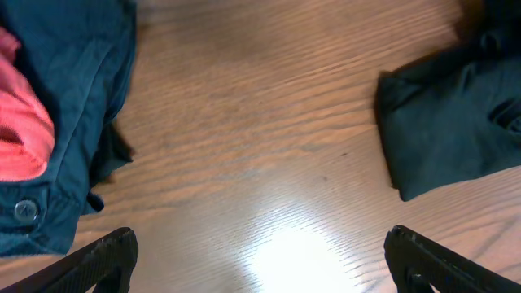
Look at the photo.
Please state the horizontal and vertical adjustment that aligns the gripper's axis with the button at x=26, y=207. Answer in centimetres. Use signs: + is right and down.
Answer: (-18.3, 6.0)
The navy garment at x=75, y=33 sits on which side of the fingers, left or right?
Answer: left
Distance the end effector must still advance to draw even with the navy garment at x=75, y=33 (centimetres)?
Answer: 16.1
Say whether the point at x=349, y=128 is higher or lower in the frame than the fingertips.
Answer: higher
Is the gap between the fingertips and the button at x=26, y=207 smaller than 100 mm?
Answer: no
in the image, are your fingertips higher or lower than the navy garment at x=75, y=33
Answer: lower
